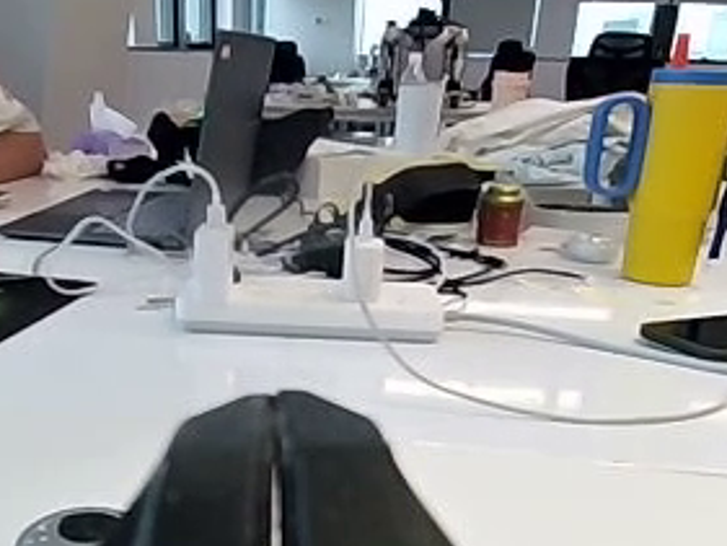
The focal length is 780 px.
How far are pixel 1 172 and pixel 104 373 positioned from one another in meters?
0.878

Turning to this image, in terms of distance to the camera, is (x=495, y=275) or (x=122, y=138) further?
(x=122, y=138)

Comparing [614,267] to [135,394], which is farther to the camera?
[614,267]

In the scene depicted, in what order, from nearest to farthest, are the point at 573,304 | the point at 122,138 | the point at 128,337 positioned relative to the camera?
the point at 128,337 → the point at 573,304 → the point at 122,138

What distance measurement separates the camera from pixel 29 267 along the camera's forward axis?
31.41 inches

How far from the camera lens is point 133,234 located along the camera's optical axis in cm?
92.5

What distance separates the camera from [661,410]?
0.535m

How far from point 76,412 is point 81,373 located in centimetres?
7.0

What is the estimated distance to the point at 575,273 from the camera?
883mm

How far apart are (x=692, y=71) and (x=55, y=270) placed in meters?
0.647

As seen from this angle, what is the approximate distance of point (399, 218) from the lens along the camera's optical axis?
1092mm

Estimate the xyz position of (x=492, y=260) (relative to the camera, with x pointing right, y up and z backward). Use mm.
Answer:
(141, 11, -911)

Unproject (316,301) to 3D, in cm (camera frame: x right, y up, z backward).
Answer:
(-3.8, -2.4, -64.8)

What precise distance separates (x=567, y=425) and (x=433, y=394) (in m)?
0.088

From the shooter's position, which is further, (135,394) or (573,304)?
(573,304)

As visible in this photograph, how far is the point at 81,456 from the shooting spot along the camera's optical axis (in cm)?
40.6

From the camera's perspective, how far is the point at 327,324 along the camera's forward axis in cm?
63.3

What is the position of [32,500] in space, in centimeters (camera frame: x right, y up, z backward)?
(-16.1, -11.0, -35.6)

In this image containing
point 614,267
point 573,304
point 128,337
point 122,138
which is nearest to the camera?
point 128,337

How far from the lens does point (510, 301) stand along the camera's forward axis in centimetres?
76.8

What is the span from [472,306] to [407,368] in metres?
0.182

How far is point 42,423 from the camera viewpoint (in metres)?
0.443

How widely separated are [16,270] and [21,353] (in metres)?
0.253
